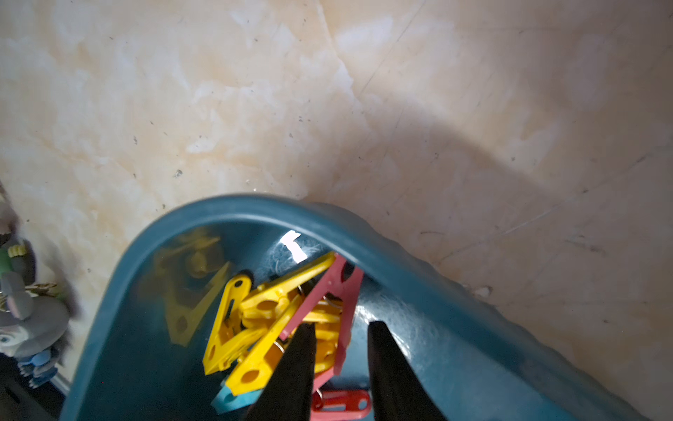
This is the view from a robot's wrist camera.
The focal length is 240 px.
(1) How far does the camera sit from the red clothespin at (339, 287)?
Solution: I'd say 10.0 cm.
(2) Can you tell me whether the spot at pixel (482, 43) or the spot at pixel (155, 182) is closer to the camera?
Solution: The spot at pixel (482, 43) sits closer.
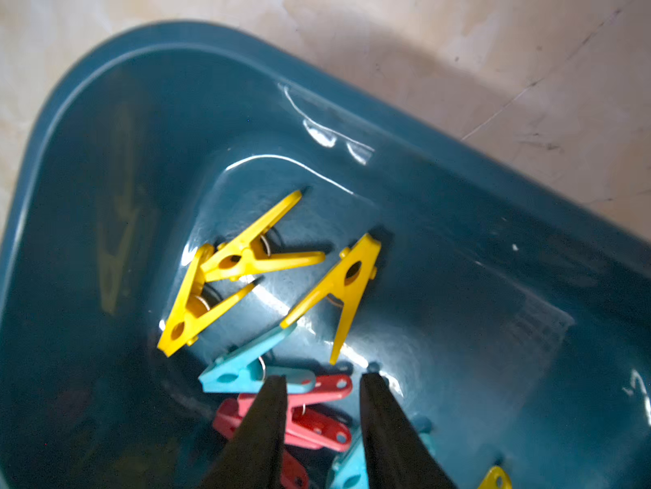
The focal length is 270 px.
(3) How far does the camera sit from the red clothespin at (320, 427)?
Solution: I'd say 13.3 cm.
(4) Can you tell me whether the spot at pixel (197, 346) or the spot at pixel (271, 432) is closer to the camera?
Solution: The spot at pixel (271, 432) sits closer.
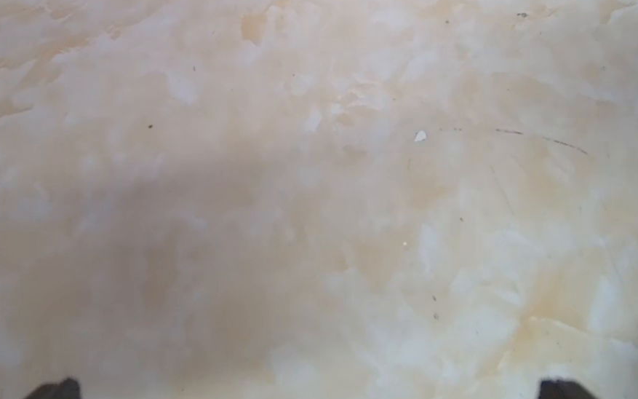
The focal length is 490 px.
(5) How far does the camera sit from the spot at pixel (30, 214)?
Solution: I'd say 23.3 cm.
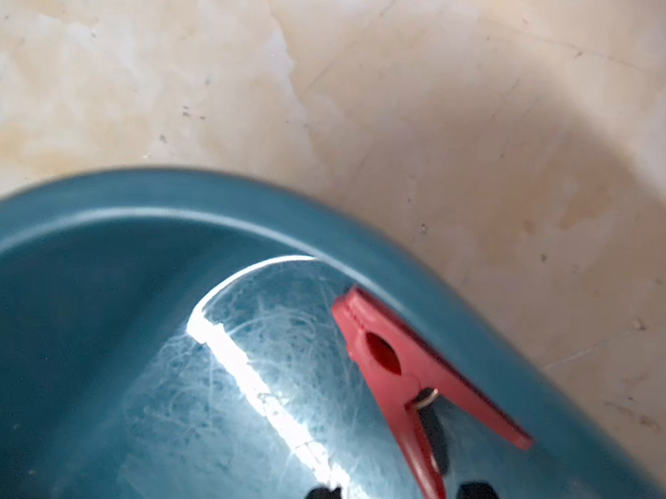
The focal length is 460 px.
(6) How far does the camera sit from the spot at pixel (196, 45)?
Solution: I'd say 12.1 cm.
